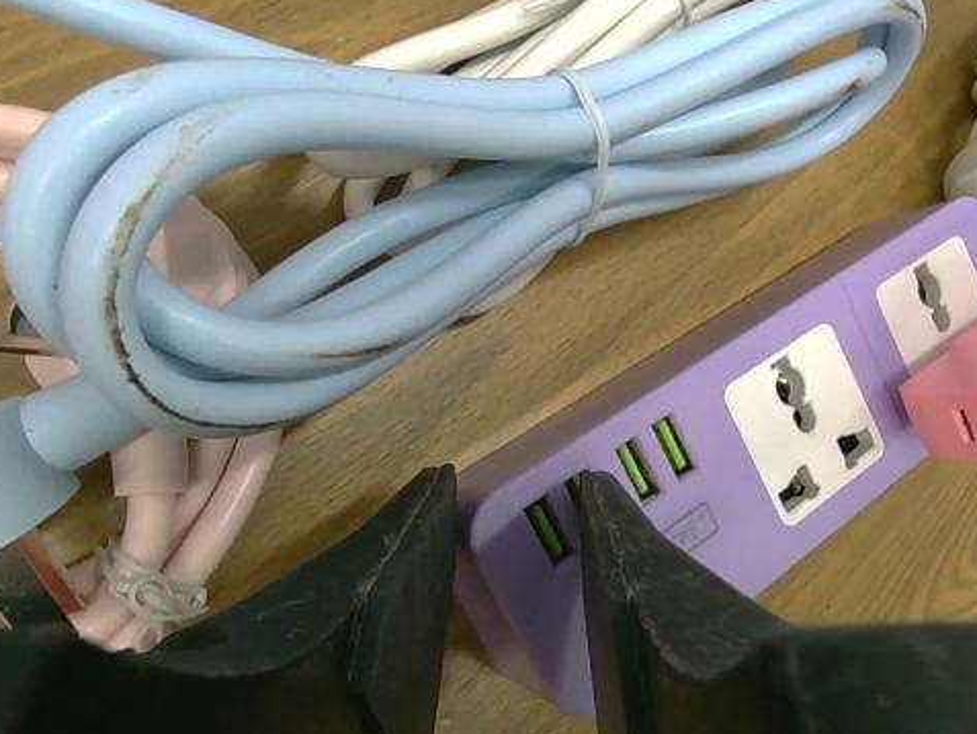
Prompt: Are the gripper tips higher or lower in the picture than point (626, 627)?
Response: higher

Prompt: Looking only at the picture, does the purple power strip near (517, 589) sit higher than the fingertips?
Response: no

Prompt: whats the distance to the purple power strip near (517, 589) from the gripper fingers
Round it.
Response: 2 centimeters

